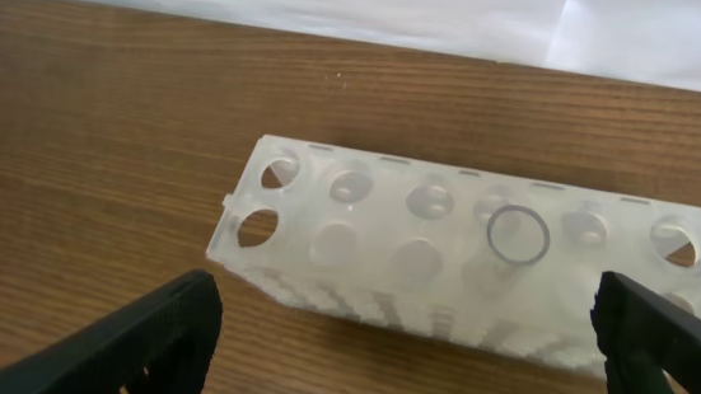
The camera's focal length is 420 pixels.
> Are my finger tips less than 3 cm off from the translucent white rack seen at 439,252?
No
